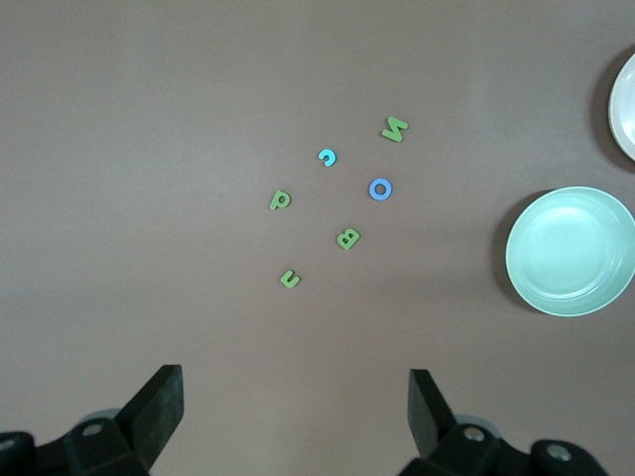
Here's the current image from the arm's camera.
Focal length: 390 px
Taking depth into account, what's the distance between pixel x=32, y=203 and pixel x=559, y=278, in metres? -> approx. 0.852 metres
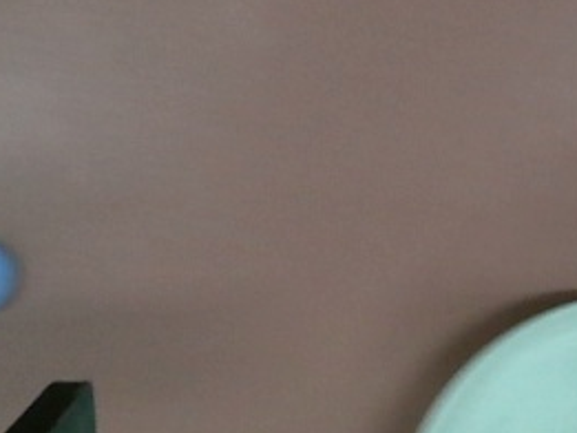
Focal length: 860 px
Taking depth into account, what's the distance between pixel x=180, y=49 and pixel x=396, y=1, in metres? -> approx. 0.094 metres
